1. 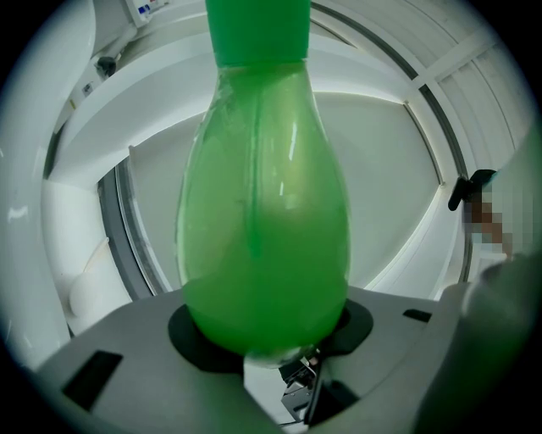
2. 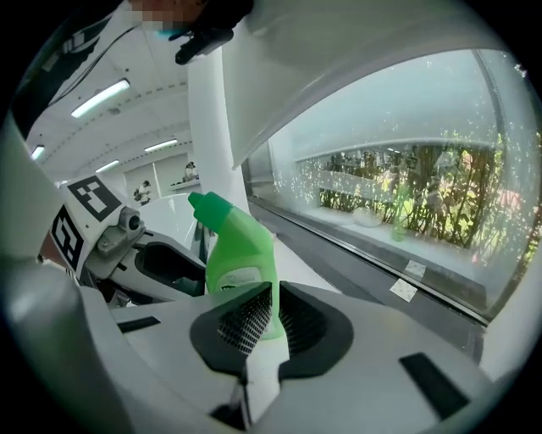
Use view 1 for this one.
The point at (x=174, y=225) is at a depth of 10.8 in.
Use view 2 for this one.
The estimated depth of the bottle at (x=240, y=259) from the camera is 4.4 in.
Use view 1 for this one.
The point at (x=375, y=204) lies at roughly 14.9 in from the camera.
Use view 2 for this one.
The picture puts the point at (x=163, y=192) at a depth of 201.3 in.
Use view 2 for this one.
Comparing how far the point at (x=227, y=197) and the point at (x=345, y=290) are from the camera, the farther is the point at (x=227, y=197).
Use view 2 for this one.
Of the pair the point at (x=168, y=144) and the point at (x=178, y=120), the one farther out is the point at (x=168, y=144).
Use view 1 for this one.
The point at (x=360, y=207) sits 14.4 in from the camera.
